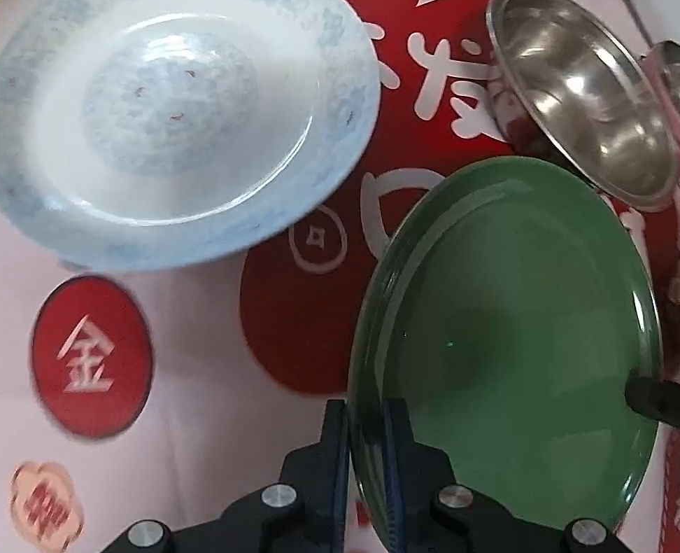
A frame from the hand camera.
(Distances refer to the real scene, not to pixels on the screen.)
### Could you work out the distance between the spot at <89, 283> and the spot at <8, 486>?
9.5cm

### Let me check the distance from the spot at <229, 466> to the spot at <139, 357>.
5.4cm

### camera to the spot at <48, 550> distance pls
12.0cm

### please estimate depth for the spot at <614, 218>
16.3cm

### Distance of the spot at <134, 331> from the lens?
15.3cm

### If I'm looking through this camera, how far away is the spot at <89, 283>?
15.2cm

### Could you tell me how far apart the spot at <134, 331> and the spot at <614, 218> really are?
20.8cm

### please estimate depth for the spot at <8, 486>
12.2cm

